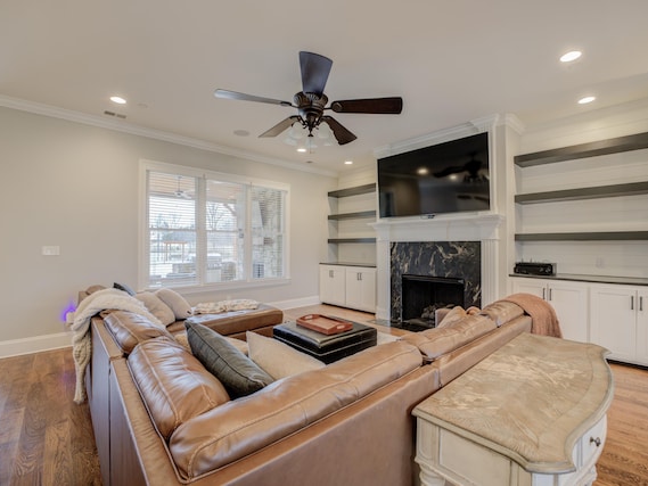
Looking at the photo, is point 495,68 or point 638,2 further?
point 495,68

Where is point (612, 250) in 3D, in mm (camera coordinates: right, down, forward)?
(3396, 94, 3518)

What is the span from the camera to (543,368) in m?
1.32

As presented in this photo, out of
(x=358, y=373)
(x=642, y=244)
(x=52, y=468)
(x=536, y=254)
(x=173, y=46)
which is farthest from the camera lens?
(x=536, y=254)

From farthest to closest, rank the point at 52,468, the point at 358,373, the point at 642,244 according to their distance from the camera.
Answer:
1. the point at 642,244
2. the point at 52,468
3. the point at 358,373

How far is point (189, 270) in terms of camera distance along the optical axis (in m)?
4.84

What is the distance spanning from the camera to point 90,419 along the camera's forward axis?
2349 millimetres

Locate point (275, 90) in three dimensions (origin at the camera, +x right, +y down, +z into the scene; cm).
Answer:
(-50, -158, 325)

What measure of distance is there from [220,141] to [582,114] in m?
4.89

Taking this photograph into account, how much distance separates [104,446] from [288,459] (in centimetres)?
131

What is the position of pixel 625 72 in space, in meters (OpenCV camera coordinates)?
(2.82, -1.60, 2.79)

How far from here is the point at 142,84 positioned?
3220 millimetres

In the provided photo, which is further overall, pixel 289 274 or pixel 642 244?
pixel 289 274

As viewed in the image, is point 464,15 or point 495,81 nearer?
point 464,15

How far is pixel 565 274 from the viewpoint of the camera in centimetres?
374

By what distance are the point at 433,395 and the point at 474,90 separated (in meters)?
3.22

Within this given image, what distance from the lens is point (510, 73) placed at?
9.40ft

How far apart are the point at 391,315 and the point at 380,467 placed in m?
4.06

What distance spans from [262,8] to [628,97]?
387 centimetres

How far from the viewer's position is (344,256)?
667cm

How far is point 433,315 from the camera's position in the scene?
4.70 meters

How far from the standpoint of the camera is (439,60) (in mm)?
2717

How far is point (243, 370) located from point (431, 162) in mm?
4074
